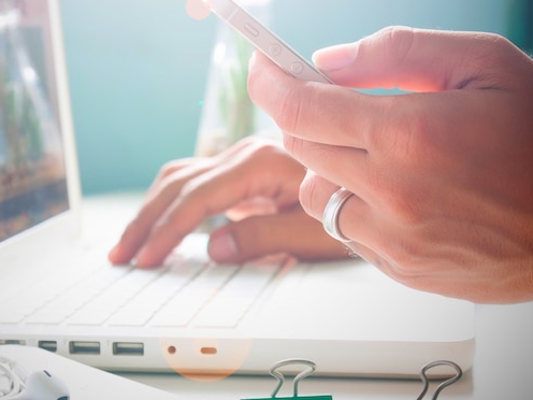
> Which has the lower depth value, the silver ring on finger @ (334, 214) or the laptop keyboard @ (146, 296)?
the silver ring on finger
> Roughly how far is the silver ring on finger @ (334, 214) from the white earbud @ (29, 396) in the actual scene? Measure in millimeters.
133 millimeters
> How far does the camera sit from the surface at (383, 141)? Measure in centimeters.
45.0 centimeters
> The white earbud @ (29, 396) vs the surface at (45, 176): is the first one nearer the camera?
yes
